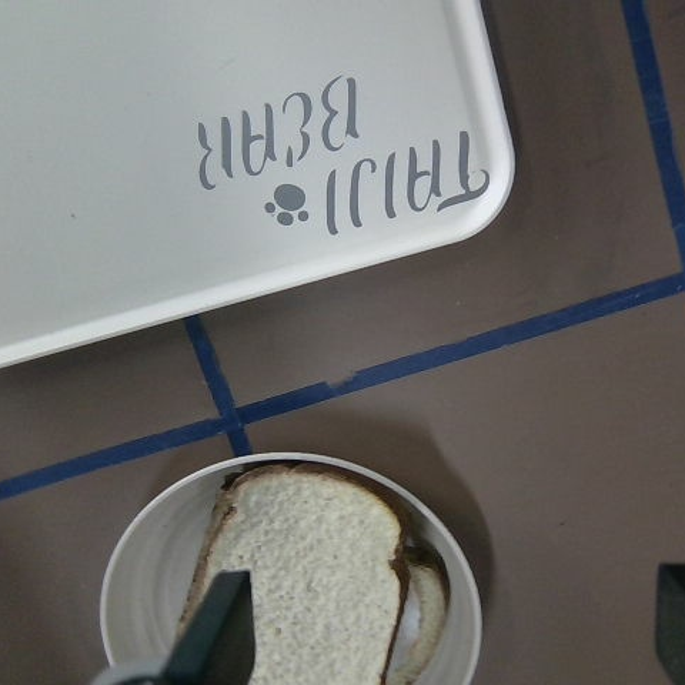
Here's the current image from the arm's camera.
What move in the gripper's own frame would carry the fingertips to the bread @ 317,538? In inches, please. 2.1 in to the left / 2.2 in down / 6.2 in forward
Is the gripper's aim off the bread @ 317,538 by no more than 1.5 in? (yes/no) no
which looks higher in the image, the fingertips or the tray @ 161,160 the tray @ 161,160
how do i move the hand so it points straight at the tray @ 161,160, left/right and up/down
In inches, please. 5.0 in to the left / 5.0 in up
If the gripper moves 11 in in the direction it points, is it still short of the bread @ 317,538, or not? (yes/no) no
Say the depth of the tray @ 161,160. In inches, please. about 12.4 in
